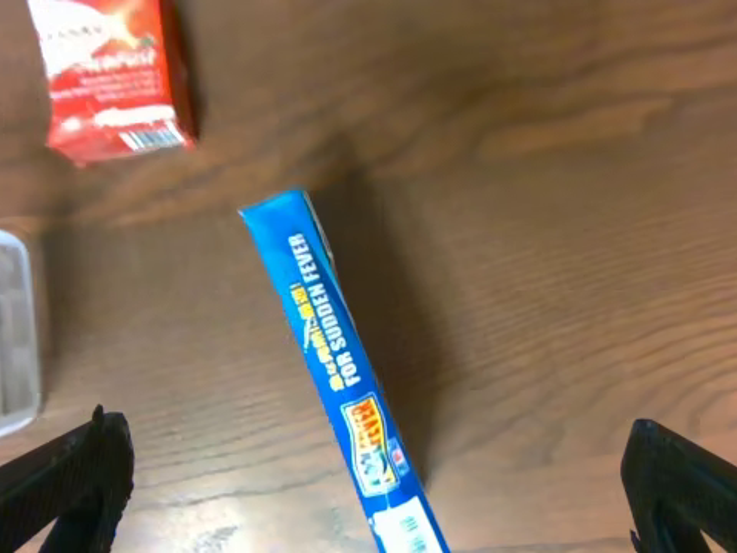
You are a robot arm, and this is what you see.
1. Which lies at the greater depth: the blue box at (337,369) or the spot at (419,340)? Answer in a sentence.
Between the blue box at (337,369) and the spot at (419,340), the greater distance from the camera belongs to the spot at (419,340).
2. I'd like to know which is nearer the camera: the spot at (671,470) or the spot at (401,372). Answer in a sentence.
Of the two, the spot at (671,470) and the spot at (401,372), the one nearest the camera is the spot at (671,470).
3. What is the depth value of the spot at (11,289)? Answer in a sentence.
Along the camera's viewing axis, the spot at (11,289) is 27.0 centimeters out.
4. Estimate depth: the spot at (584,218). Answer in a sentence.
Relative to the camera, the spot at (584,218) sits at a depth of 28.8 centimeters.
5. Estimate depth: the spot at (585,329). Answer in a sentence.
The z-distance from the camera to the spot at (585,329) is 28.4 centimeters.
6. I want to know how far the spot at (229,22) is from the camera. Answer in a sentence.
From the lens, the spot at (229,22) is about 29.9 centimeters away.
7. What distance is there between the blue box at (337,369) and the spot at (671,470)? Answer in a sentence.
The real-world distance between the blue box at (337,369) and the spot at (671,470) is approximately 12.1 centimeters.
